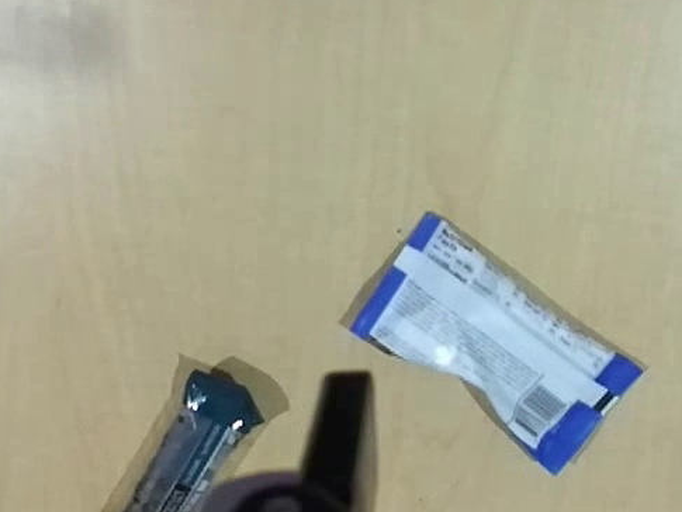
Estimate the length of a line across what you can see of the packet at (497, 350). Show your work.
True span ≈ 13.9 cm
Edge pixels: (384, 265), (599, 427)
Span in pixels = √((599 − 384)² + (427 − 265)²) = 269 px
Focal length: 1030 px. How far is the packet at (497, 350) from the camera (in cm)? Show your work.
Depth = focal length × true span ÷ span in pixels = 1030 × 13.9 ÷ 269 = 53.2 cm
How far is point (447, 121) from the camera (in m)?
0.50
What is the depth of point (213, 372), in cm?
53.6
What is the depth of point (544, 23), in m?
0.48
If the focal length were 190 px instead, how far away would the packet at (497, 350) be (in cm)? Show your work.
Depth = focal length × true span ÷ span in pixels = 190 × 13.9 ÷ 269 = 9.8 cm
